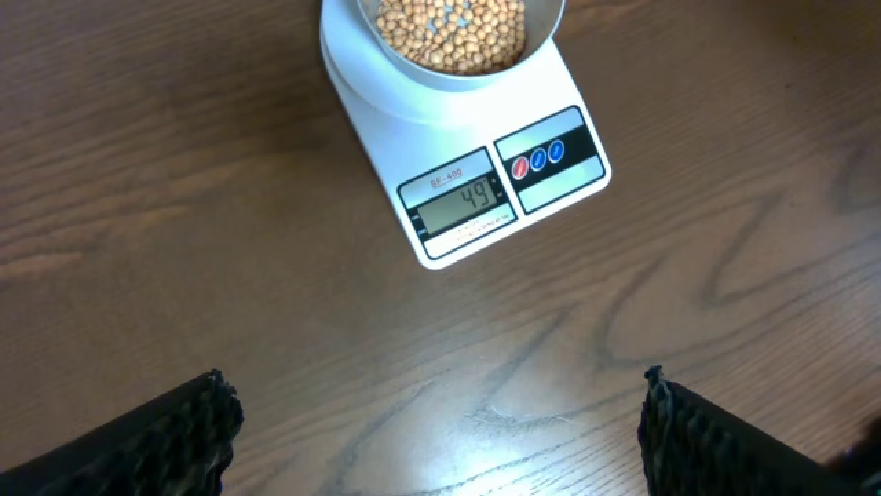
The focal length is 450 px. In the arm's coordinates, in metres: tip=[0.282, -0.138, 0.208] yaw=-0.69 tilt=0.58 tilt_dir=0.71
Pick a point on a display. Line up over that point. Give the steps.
Display: pixel (465, 200)
Going straight down, the gripper lands at: (407, 331)
Error right in the image ≈ 0.037 m
Error up in the image ≈ 0.089 m
Image right, in the arm's axes = (cos(yaw), sin(yaw)) = (cos(-0.69), sin(-0.69)) = (0.771, -0.637)
Image up, in the arm's axes = (-sin(yaw), cos(yaw)) = (0.637, 0.771)
Move = error right * image right + error up * image up = 0.037 * (0.771, -0.637) + 0.089 * (0.637, 0.771) = (0.085, 0.045) m
New position = tip + move = (0.282, -0.138) + (0.085, 0.045) = (0.367, -0.093) m
Length of the move = sqrt(0.085^2 + 0.045^2) = 0.096 m
Lined up already (within 0.02 m)? 0.096 >= 0.02, so no
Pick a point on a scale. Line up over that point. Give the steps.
Scale: pixel (487, 156)
Going straight down, the gripper lands at: (407, 331)
Error right in the image ≈ 0.051 m
Error up in the image ≈ 0.119 m
Image right, in the arm's axes = (cos(yaw), sin(yaw)) = (cos(-0.69), sin(-0.69)) = (0.771, -0.637)
Image up, in the arm's axes = (-sin(yaw), cos(yaw)) = (0.637, 0.771)
Move = error right * image right + error up * image up = 0.051 * (0.771, -0.637) + 0.119 * (0.637, 0.771) = (0.115, 0.059) m
New position = tip + move = (0.282, -0.138) + (0.115, 0.059) = (0.397, -0.079) m
Length of the move = sqrt(0.115^2 + 0.059^2) = 0.129 m
Lined up already (within 0.02 m)? 0.129 >= 0.02, so no
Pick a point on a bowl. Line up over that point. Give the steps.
Bowl: pixel (540, 26)
Going straight down, the gripper lands at: (407, 331)
Error right in the image ≈ 0.072 m
Error up in the image ≈ 0.183 m
Image right, in the arm's axes = (cos(yaw), sin(yaw)) = (cos(-0.69), sin(-0.69)) = (0.771, -0.637)
Image up, in the arm's axes = (-sin(yaw), cos(yaw)) = (0.637, 0.771)
Move = error right * image right + error up * image up = 0.072 * (0.771, -0.637) + 0.183 * (0.637, 0.771) = (0.172, 0.095) m
New position = tip + move = (0.282, -0.138) + (0.172, 0.095) = (0.454, -0.043) m
Length of the move = sqrt(0.172^2 + 0.095^2) = 0.196 m
Lined up already (within 0.02 m)? 0.196 >= 0.02, so no
